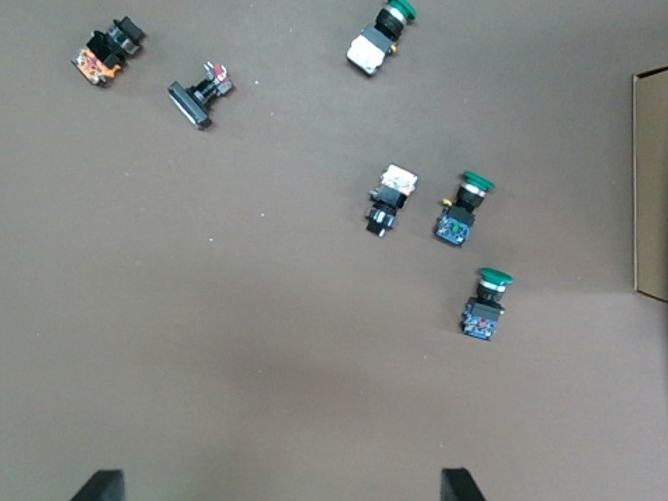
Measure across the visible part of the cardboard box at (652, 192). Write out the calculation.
Actual span ≈ 23.7 cm
Endpoints: (646, 293), (660, 69)
Span in pixels = √((660 - 646)² + (293 - 69)²) = 224 px
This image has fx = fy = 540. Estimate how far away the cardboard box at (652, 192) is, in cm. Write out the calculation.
Depth = focal length · actual span / span in pixels = 540 · 23.7 / 224 = 57.1 cm
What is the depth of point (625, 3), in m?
0.564
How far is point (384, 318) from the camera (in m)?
0.646
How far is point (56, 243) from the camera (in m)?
0.641
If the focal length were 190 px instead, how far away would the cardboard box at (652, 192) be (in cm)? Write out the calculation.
Depth = focal length · actual span / span in pixels = 190 · 23.7 / 224 = 20.1 cm
